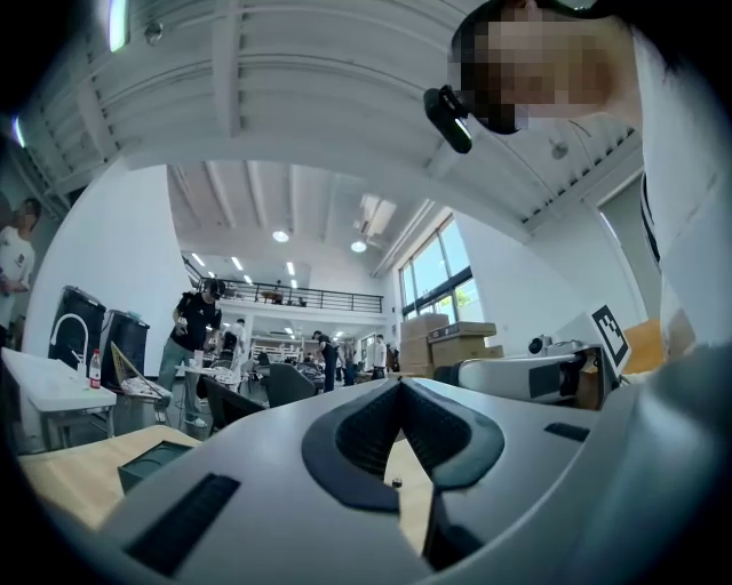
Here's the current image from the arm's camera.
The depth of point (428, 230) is 4.82 m.
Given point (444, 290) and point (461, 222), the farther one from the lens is point (444, 290).
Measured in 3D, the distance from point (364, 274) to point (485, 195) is 5.40 m.
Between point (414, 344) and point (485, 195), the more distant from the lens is point (414, 344).
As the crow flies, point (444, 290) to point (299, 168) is 5.16 m.
